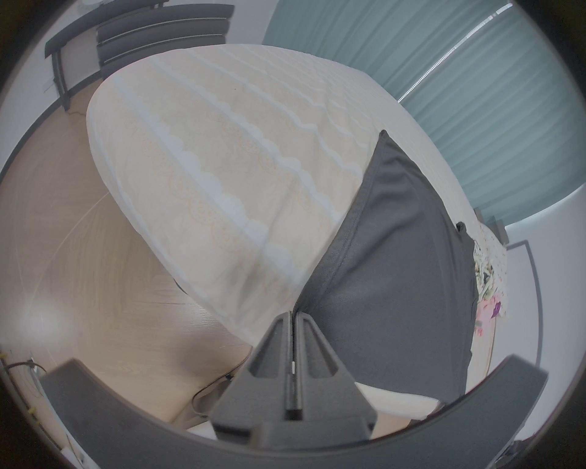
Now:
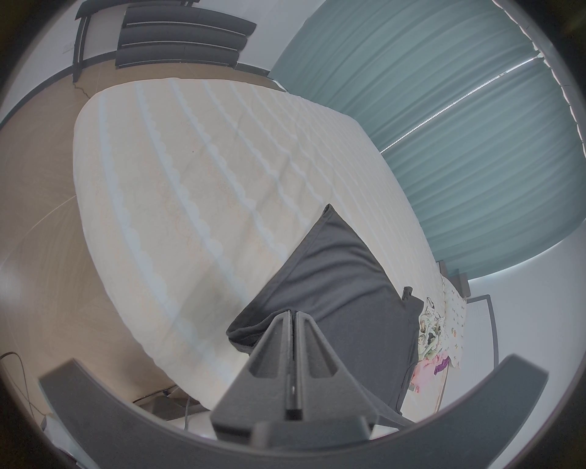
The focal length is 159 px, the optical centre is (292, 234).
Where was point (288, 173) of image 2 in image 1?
[331, 107]
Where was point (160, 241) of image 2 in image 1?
[225, 160]
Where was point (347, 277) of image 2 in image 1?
[414, 203]
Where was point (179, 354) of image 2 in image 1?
[272, 298]
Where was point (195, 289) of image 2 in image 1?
[280, 207]
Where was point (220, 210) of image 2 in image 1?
[283, 132]
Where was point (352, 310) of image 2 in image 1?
[426, 237]
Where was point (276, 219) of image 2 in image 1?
[338, 143]
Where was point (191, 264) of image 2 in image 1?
[269, 180]
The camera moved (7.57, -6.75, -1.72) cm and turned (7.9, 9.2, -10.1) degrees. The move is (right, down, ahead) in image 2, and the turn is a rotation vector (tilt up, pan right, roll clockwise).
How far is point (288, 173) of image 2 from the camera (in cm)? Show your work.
In image 1: (331, 107)
Lens distortion: too large to triangulate
Depth: about 30.2 cm
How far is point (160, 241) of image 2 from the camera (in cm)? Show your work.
In image 1: (225, 160)
Lens distortion: too large to triangulate
Depth: about 14.3 cm
